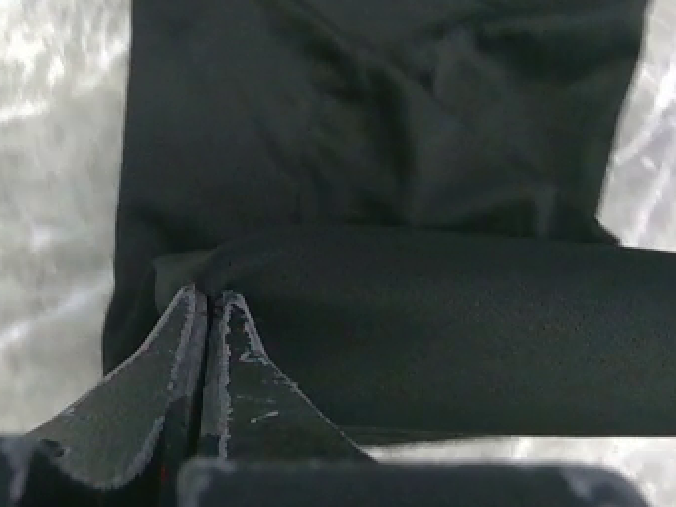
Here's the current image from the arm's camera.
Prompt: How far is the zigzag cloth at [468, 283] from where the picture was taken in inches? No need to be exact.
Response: Not visible.

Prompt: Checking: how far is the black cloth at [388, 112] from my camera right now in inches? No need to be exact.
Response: Approx. 12 inches.

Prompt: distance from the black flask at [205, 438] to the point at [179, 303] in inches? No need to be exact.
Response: No black flask in this image.

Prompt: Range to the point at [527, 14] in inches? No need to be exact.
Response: Approx. 13 inches.

